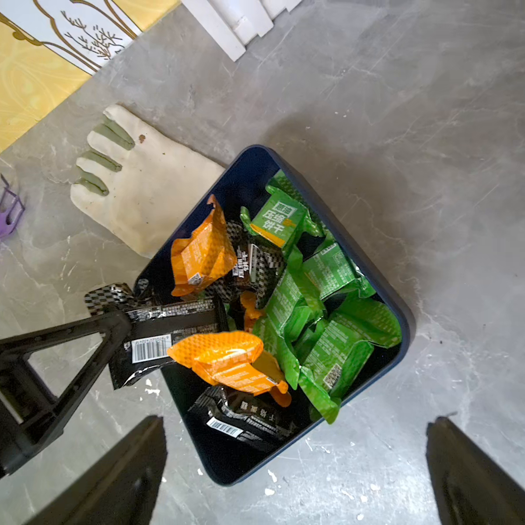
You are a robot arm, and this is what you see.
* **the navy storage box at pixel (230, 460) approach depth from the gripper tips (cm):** 8.1
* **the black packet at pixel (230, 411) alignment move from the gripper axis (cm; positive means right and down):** -4.4, 10.1
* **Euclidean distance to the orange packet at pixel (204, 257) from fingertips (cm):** 17.1
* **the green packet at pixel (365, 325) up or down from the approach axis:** down
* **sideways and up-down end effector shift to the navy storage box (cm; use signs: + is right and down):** -4.7, 14.5
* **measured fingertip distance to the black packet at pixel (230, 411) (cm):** 14.1
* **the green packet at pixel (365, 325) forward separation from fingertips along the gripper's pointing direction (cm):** 10.7
